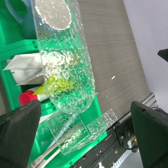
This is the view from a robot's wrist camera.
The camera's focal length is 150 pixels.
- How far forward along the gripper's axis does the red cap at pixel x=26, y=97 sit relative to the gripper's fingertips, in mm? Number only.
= 70
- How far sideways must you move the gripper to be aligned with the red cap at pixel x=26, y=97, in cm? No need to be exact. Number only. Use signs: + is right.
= -10
